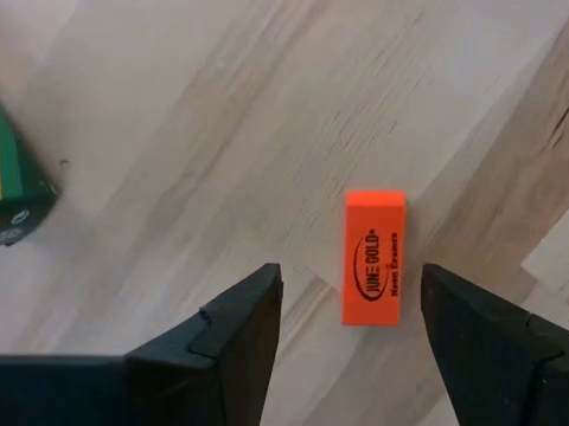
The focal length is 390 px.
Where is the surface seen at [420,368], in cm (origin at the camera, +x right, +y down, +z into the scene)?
(5.0, 5.8, 13.6)

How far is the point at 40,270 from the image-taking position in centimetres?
15.1

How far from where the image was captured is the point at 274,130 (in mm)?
132

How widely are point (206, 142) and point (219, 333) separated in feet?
0.275

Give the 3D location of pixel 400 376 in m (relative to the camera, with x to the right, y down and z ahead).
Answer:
(0.043, 0.061, 0.138)

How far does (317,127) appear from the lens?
130 millimetres

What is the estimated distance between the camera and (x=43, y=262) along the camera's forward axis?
0.492ft

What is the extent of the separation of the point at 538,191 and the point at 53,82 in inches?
6.74

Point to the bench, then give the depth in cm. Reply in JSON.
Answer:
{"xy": [238, 141], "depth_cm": 13.5}

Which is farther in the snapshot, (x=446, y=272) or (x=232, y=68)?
(x=232, y=68)

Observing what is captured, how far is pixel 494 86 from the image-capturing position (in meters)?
0.121

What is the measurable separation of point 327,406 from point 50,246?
0.389 feet

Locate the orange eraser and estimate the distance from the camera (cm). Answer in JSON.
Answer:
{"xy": [375, 275], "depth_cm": 12.3}

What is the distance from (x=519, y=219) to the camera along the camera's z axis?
0.409 feet

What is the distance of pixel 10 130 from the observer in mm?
141

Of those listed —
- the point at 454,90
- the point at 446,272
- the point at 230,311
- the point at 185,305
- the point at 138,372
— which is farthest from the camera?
the point at 185,305

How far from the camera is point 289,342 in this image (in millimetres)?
142

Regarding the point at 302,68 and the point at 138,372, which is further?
the point at 302,68

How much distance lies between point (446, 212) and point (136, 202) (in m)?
0.109
